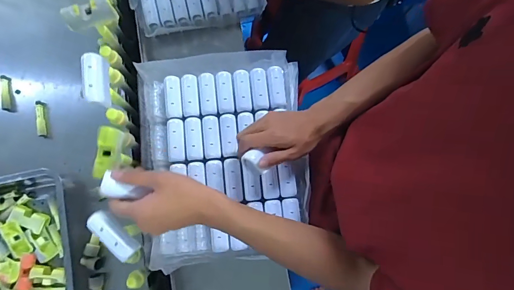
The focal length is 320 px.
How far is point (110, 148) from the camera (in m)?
0.452
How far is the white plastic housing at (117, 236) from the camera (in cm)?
44.4
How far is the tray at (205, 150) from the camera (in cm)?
58.6
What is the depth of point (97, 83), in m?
0.469
